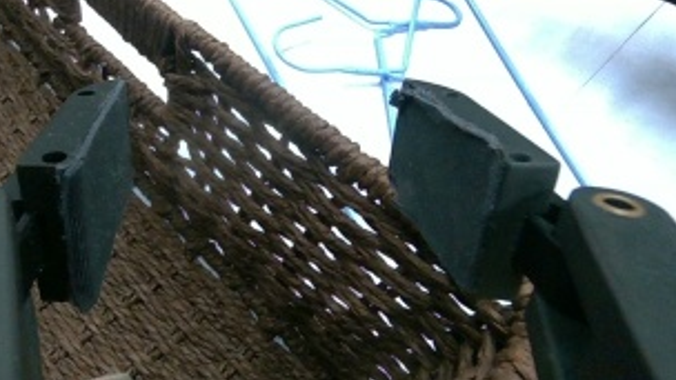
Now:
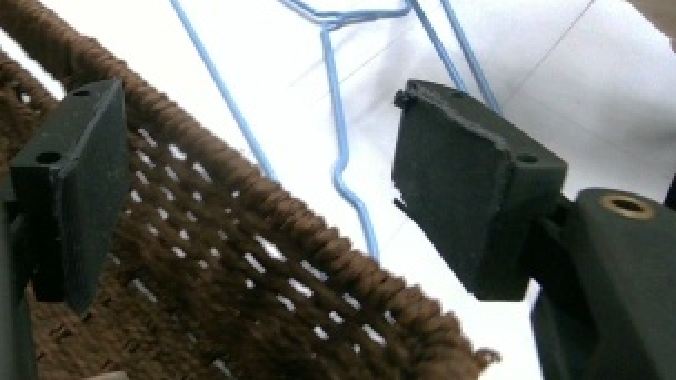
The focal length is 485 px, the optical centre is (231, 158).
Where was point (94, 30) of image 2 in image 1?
hidden
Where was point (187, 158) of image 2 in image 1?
[283, 137]
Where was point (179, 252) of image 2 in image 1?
[258, 228]
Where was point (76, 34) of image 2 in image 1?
[180, 18]
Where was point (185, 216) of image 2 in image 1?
[272, 192]
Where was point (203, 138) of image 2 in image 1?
[304, 116]
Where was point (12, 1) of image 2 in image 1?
out of view
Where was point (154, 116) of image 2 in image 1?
[256, 95]
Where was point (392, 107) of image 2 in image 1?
hidden
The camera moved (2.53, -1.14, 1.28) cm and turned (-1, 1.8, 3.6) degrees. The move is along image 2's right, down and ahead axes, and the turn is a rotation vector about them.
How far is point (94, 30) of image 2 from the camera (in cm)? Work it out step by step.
Same point in image 1: hidden, so can't triangulate
Depth by eye ~ 34.2 cm
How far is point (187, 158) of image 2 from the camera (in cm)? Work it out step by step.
Same point in image 1: (283, 137)
Lens distortion: small
Without the rotation = (283, 137) rotated by (1, -1.8, -3.6) degrees = (266, 126)
Disparity in x = 266 - 187 = 79 px
Pixels from centre = 266 - 231 = 35 px
Depth = (focal length * move right - pixels from centre * move ahead) / disparity = (485 * 2.53 - 35 * 1.28) / 79 = (1227.05 - 44.8) / 79 = 1182.25 / 79 = 15.0 cm
